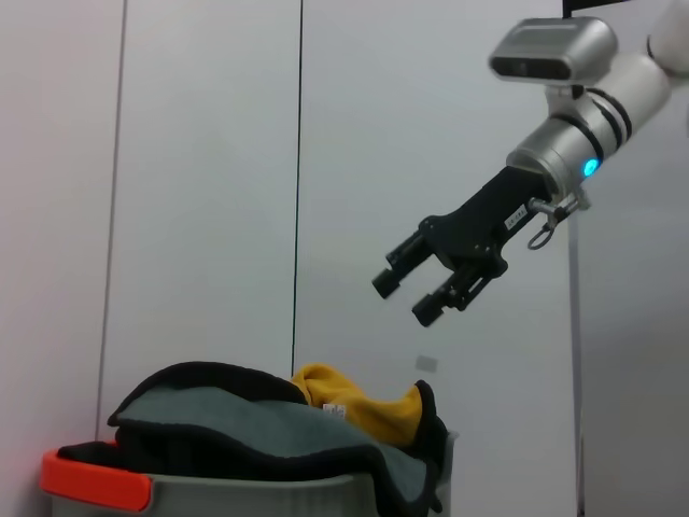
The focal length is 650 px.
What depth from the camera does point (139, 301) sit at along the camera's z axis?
0.621 metres

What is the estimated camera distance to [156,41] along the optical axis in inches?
25.39

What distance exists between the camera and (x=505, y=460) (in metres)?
0.892

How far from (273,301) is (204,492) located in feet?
1.580

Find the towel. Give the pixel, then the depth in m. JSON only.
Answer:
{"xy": [237, 425], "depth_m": 0.491}

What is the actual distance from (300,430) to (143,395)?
0.465 feet

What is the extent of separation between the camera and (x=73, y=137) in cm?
54.4

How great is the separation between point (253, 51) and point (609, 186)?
3.016ft

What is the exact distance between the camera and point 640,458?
135.2 centimetres

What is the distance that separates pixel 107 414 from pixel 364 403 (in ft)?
0.737

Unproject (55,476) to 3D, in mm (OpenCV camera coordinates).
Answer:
(-201, 153, 472)

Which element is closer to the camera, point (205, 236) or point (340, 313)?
point (205, 236)

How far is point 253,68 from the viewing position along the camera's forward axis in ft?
2.685

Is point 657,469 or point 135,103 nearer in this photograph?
point 135,103

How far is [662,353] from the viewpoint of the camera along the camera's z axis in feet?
4.464

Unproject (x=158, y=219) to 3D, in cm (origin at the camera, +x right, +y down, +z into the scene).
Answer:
(-17.6, -4.2, 64.7)

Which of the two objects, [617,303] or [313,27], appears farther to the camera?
[617,303]

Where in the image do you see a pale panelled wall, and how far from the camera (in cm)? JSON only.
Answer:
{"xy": [214, 162], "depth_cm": 74.2}

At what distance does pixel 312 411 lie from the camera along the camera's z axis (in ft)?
1.639
